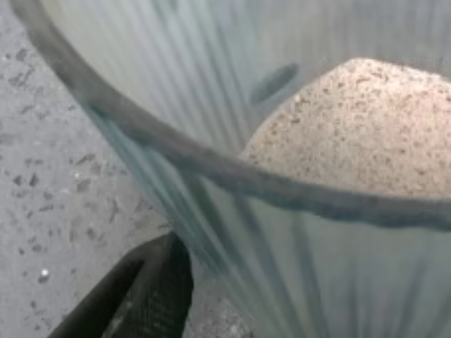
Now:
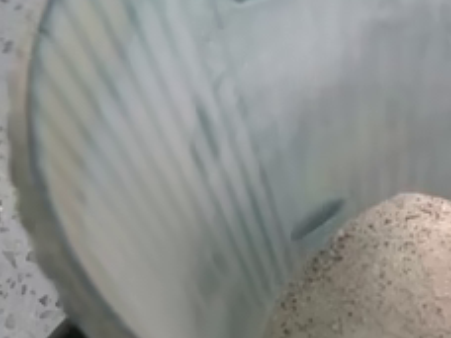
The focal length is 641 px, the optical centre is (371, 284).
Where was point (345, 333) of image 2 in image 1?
hidden
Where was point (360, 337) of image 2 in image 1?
hidden
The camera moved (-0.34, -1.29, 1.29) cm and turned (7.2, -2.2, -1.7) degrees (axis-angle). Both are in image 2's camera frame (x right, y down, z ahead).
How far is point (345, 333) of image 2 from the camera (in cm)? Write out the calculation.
In image 1: hidden, so can't triangulate
Depth ≈ 15.2 cm
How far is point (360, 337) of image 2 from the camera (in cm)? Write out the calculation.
In image 1: hidden, so can't triangulate
Depth ≈ 15.2 cm
